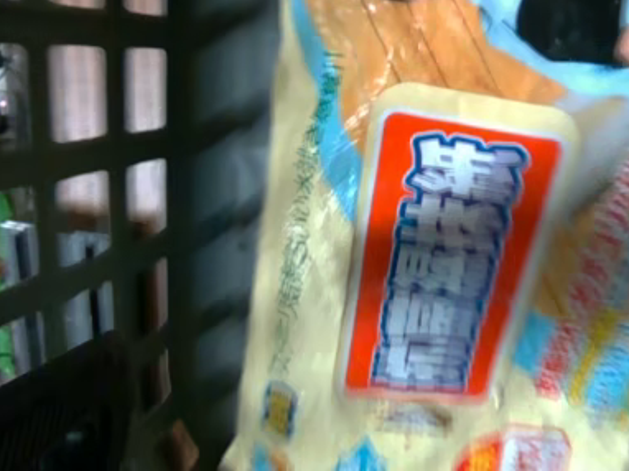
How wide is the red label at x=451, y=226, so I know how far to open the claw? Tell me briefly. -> 45 millimetres wide.
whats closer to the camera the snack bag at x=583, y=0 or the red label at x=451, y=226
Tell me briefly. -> The snack bag, by the look of it.
